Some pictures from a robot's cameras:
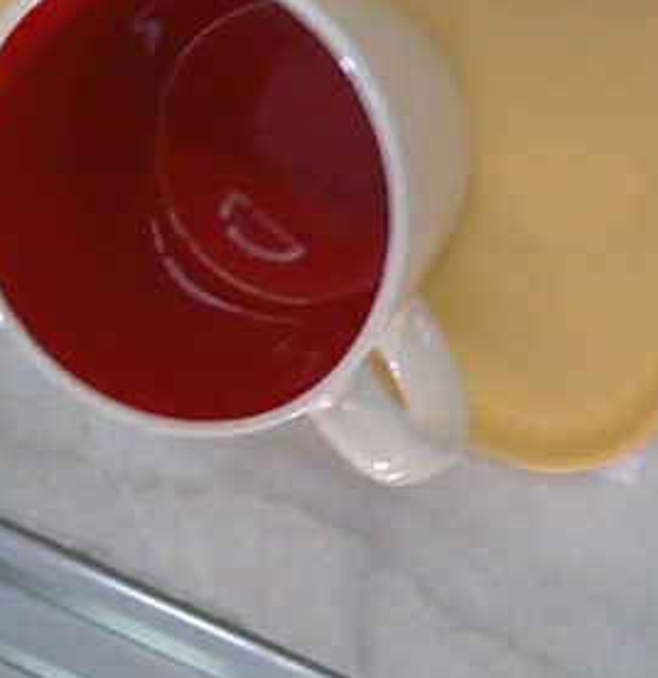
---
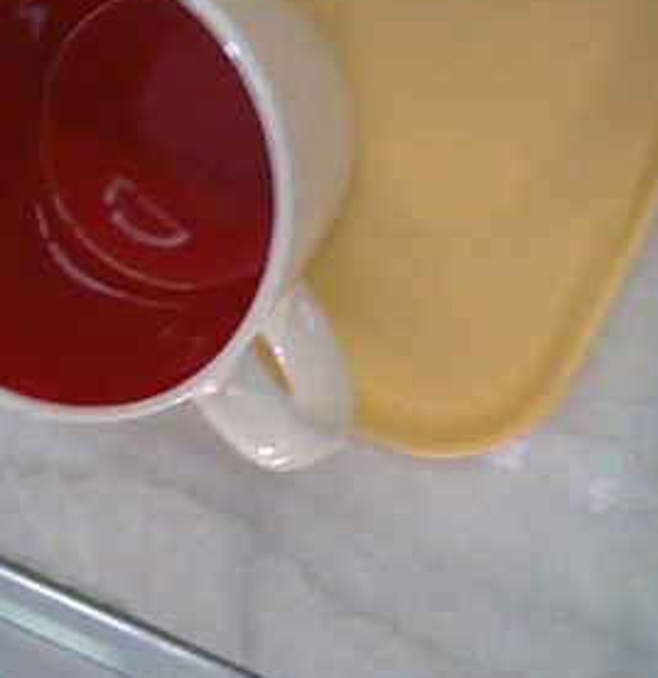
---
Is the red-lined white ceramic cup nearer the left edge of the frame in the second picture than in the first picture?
Yes
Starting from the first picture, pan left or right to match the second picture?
Right
